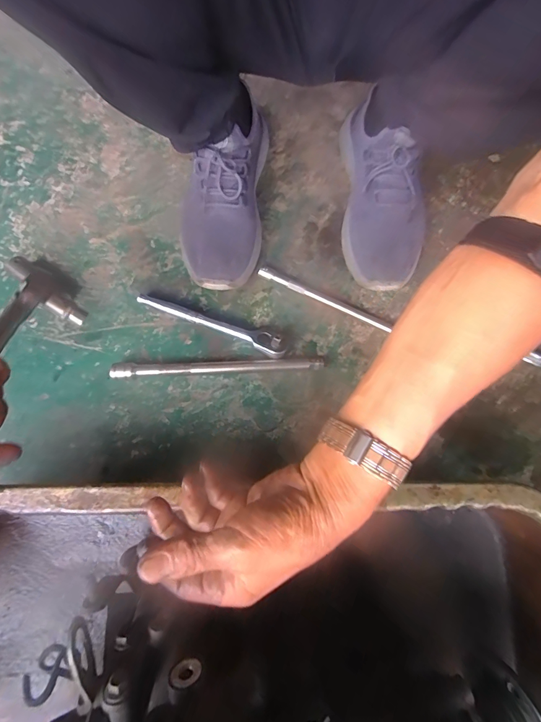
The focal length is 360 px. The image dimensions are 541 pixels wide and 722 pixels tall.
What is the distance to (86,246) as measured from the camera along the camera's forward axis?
469 mm

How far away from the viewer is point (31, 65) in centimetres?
53.8

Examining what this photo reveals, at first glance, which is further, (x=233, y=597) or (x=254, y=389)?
(x=254, y=389)

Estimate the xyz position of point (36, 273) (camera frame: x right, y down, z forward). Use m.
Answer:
(-0.288, -0.108, 0.446)

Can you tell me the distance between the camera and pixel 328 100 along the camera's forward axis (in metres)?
0.54

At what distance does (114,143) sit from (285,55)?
0.928 feet

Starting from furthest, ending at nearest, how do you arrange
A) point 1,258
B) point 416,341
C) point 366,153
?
point 1,258, point 366,153, point 416,341

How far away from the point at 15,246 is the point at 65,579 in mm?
409

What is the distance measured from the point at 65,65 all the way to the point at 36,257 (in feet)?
1.03

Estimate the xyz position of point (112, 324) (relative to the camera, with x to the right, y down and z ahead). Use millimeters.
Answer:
(-197, -46, 452)

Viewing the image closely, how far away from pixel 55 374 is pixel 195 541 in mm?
329

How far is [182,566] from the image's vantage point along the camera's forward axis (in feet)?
0.67

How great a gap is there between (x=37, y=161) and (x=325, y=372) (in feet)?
1.61

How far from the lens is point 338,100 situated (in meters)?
0.54

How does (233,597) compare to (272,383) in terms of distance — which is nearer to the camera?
(233,597)

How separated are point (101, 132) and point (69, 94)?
3.12 inches

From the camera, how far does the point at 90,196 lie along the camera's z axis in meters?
0.49

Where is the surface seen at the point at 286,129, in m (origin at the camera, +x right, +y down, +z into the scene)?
(0.024, -0.336, 0.525)

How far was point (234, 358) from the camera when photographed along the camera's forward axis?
17.47 inches

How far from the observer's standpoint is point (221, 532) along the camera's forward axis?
207mm

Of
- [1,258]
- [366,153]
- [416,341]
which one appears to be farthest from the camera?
[1,258]

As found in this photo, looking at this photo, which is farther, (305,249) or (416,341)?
(305,249)

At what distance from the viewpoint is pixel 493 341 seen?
194 millimetres
